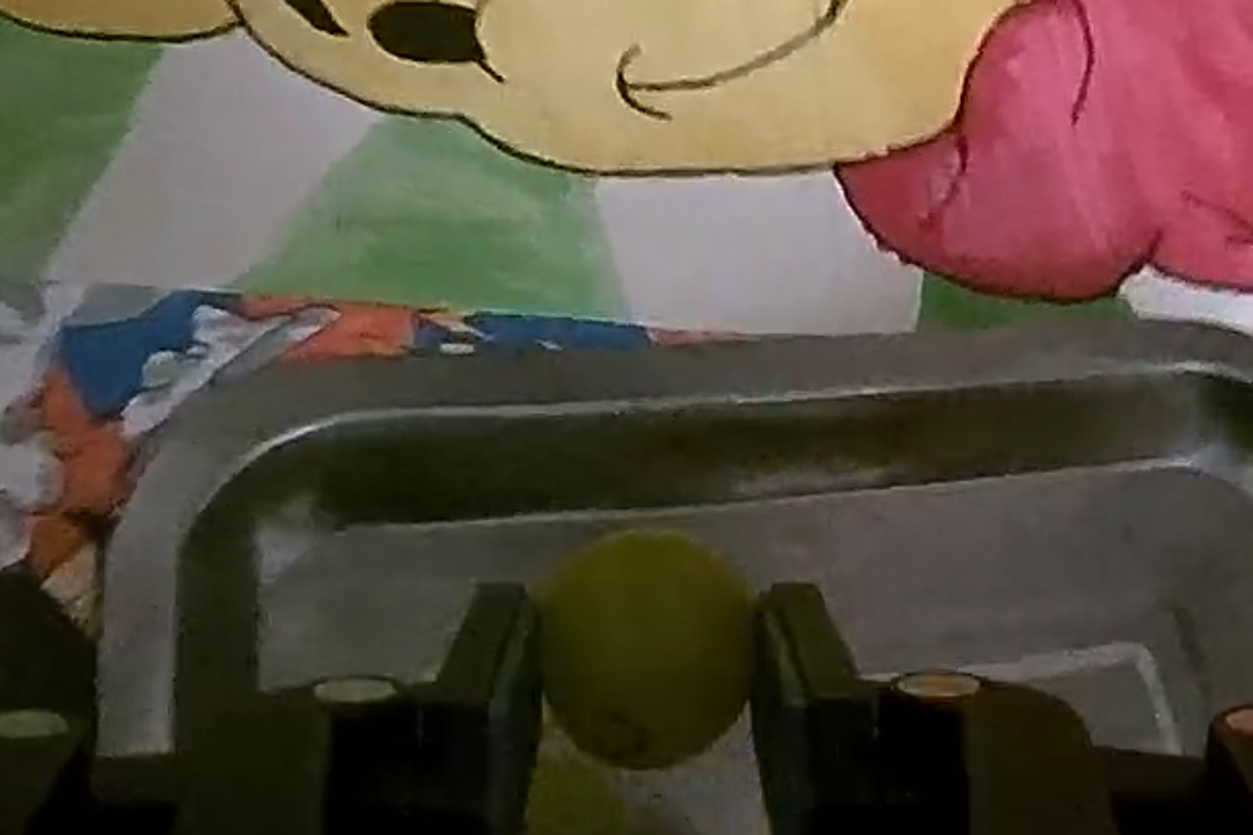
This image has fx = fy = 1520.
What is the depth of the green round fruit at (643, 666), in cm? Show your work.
Actual size ≈ 2.5 cm
Edge pixels: (643, 533), (643, 772)
Size in pixels = 772 − 533 = 239 px
Depth = focal length × actual size / size in pixels = 1520 × 2.5 / 239 = 15.9 cm
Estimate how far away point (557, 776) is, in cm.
18.6
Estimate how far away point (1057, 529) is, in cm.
23.7
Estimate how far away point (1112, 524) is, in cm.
23.9
